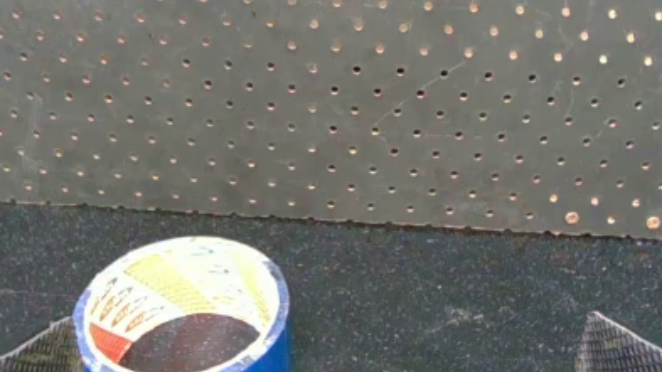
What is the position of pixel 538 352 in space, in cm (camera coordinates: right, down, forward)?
(10.5, 8.5, 28.5)

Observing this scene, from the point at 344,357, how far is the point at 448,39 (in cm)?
18.2

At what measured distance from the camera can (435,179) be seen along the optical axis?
0.35 metres

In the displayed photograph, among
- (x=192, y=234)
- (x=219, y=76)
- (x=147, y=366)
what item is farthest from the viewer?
(x=192, y=234)

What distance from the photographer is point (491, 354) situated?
284 millimetres

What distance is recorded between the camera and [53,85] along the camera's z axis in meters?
0.34

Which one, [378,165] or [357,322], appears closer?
[357,322]

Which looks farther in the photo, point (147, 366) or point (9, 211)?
point (9, 211)

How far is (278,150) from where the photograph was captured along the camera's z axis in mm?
347

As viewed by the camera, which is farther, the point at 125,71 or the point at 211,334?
the point at 125,71

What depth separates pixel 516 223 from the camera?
35.6 cm

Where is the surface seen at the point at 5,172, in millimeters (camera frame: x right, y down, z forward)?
(-219, -9, 369)

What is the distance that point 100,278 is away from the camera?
0.25 metres

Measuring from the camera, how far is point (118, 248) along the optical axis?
1.132 ft

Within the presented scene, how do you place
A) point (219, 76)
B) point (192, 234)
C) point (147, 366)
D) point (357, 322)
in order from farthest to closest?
point (192, 234) → point (219, 76) → point (357, 322) → point (147, 366)

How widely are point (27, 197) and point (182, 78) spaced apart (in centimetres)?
14.6

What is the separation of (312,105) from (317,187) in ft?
0.18

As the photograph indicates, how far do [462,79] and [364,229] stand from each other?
0.373 ft

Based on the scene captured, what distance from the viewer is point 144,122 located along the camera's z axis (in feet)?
1.14

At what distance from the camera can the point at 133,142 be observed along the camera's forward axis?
35.3 centimetres

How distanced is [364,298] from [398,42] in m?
0.15

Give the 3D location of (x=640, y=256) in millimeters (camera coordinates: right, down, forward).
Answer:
(192, 44, 343)

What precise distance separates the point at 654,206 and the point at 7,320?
38.2cm
